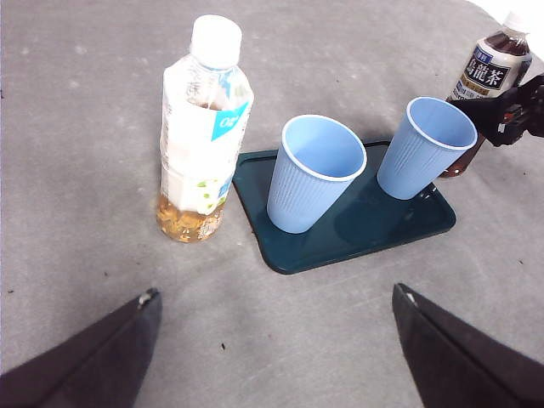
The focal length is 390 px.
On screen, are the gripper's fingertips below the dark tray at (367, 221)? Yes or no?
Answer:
Yes
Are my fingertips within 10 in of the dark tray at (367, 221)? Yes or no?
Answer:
No
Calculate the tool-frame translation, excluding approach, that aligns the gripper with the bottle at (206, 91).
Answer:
Left: 4.8 cm, up: 5.2 cm
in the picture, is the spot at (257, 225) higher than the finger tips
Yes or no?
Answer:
Yes
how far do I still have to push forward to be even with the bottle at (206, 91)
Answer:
15.8 cm
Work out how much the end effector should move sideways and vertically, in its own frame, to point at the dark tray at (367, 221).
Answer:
Right: 10.4 cm, down: 10.7 cm
